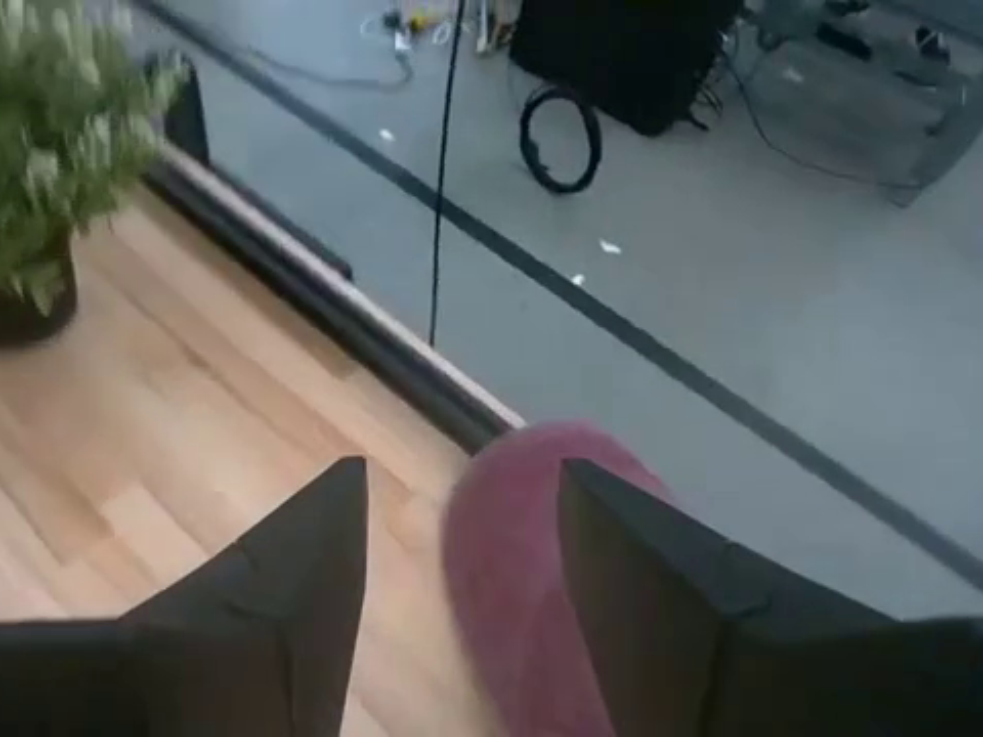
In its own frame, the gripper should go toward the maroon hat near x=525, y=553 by 4 centimetres right and 13 centimetres down.
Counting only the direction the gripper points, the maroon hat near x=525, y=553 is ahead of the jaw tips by 16 centimetres.
